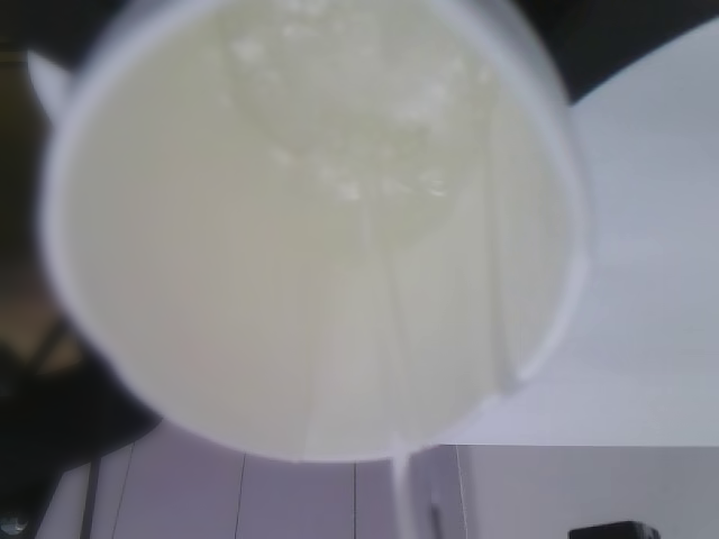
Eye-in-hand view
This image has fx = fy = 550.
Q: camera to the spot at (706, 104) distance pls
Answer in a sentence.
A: In camera coordinates, the spot at (706, 104) has a depth of 21cm.
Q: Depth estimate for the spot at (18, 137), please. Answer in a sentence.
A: The estimated depth of the spot at (18, 137) from the camera is 121cm.
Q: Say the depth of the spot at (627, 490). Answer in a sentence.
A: In this image, the depth of the spot at (627, 490) is roughly 79cm.
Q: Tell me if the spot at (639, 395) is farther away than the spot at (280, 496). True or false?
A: false
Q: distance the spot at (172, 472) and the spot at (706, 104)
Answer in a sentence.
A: The vector from the spot at (172, 472) to the spot at (706, 104) has a length of 180cm.
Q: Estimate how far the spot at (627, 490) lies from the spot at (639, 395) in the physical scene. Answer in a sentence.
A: A straight line from the spot at (639, 395) to the spot at (627, 490) would be 44cm long.
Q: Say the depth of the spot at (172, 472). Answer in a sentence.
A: The depth of the spot at (172, 472) is 174cm.
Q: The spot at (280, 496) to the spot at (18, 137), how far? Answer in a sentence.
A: In the real scene, the spot at (280, 496) and the spot at (18, 137) are separated by 120cm, point to point.
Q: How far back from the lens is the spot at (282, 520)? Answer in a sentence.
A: The scene depth at the spot at (282, 520) is 167cm.
